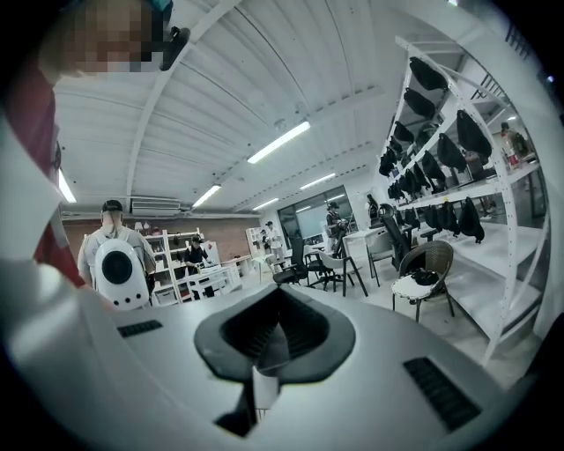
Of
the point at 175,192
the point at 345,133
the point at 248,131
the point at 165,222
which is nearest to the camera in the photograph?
the point at 248,131

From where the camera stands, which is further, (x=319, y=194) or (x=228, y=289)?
(x=319, y=194)

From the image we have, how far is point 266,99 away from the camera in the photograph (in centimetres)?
145.4

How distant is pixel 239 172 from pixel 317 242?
346.0 cm

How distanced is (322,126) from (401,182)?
185.0cm

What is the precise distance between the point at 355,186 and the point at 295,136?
2993 millimetres

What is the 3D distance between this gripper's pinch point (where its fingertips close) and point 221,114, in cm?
226.9

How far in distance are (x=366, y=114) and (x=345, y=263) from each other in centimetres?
287.3

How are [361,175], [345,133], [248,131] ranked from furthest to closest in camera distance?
[361,175] > [345,133] > [248,131]

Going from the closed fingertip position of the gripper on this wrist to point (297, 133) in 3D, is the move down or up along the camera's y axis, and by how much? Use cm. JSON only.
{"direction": "up", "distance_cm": 137.8}

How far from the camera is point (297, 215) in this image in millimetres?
4784

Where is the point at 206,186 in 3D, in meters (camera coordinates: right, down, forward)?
(-2.037, -0.920, 3.272)

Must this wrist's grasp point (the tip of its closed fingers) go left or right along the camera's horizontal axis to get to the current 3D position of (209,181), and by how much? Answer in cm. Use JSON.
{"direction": "left", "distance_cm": 187.1}

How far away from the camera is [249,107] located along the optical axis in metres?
1.537

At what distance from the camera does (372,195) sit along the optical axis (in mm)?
4118

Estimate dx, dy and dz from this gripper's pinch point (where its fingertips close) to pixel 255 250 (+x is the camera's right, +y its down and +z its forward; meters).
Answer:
(-0.944, 1.056, 4.556)

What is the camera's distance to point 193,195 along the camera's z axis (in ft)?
11.529

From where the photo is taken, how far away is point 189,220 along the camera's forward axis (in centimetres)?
405.8

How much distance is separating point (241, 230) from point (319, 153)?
4077 millimetres

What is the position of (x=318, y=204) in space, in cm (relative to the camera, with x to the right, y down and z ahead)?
(130.9, -53.7, 454.1)

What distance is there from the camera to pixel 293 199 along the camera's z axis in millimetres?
4675

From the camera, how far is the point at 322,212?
4.510 m

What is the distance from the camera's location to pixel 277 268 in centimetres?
418.5

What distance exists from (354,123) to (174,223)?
224.41 inches

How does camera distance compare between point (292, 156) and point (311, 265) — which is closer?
point (311, 265)

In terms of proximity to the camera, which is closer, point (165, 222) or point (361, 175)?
point (165, 222)

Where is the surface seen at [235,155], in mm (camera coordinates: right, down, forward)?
(-943, -1335, 2498)
